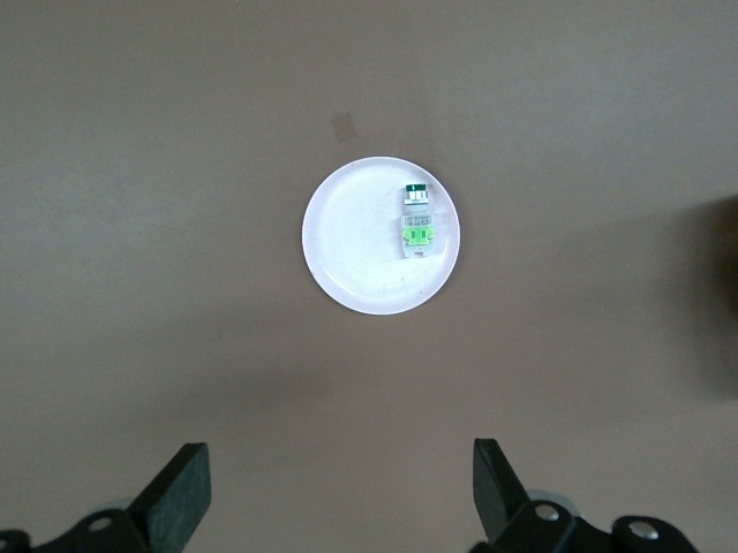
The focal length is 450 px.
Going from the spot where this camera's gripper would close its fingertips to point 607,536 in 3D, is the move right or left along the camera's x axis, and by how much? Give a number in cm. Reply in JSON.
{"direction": "right", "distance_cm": 6.4}

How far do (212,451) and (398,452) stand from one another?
244mm

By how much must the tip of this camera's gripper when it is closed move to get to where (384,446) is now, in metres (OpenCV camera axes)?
(0.026, 0.152, 0.414)

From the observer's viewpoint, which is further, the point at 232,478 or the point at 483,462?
the point at 232,478

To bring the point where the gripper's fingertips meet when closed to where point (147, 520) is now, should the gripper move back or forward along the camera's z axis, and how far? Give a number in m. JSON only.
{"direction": "back", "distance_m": 0.052}

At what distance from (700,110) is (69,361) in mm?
830

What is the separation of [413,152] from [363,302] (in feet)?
0.62

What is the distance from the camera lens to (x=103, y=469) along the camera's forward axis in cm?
59.3

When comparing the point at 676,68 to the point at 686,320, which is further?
the point at 686,320

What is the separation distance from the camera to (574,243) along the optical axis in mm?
537

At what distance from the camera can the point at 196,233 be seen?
546mm

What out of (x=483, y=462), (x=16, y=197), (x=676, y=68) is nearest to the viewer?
(x=483, y=462)

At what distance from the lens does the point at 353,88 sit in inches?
20.39

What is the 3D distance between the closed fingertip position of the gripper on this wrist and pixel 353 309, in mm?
380

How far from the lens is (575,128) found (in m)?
0.52

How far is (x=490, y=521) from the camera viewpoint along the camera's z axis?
0.13 m

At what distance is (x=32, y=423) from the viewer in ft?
1.93

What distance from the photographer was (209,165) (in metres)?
0.53

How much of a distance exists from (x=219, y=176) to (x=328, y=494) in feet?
1.42

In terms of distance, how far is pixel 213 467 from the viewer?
0.59m

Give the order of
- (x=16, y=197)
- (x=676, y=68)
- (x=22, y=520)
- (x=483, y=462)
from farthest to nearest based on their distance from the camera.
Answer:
(x=22, y=520) → (x=16, y=197) → (x=676, y=68) → (x=483, y=462)

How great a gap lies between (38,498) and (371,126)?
66.1 centimetres

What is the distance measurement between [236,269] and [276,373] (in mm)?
142

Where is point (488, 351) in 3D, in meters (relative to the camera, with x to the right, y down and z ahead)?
(0.144, 0.088, 0.558)

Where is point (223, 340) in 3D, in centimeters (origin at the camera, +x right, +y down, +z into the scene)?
(-18.9, 7.5, 56.4)

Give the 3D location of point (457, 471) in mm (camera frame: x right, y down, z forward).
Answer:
(110, 249, 580)

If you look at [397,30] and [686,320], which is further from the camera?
[686,320]
